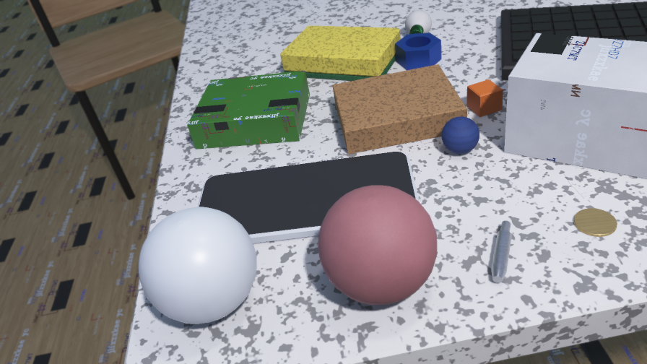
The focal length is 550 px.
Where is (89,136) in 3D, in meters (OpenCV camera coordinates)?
(-0.999, -0.196, 2.342)

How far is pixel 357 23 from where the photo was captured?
64.4cm

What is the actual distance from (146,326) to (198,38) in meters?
0.44

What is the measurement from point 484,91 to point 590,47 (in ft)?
0.28

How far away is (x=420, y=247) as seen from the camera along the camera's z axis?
0.28 metres

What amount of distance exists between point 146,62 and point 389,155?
1484 millimetres

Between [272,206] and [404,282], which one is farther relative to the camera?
[272,206]

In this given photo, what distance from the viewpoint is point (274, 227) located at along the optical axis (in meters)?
0.37

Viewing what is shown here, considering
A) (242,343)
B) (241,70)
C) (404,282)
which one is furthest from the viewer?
(241,70)

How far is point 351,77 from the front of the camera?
0.53m

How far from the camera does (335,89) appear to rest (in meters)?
0.48

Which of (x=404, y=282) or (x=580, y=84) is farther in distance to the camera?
(x=580, y=84)

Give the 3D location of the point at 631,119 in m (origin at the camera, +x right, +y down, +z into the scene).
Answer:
(0.194, -0.039, 0.345)

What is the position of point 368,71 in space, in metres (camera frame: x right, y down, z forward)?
(0.043, -0.104, 0.520)

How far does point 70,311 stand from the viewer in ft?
5.09

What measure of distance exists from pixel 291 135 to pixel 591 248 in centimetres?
24.3

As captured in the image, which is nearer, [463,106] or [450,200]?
[450,200]

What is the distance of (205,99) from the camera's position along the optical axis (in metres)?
0.49

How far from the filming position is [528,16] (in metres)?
0.55

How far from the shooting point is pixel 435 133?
0.44 meters

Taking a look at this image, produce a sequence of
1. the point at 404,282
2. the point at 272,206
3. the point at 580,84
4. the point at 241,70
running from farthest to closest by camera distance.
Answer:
the point at 241,70 → the point at 272,206 → the point at 580,84 → the point at 404,282

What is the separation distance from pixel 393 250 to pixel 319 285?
7.7 centimetres
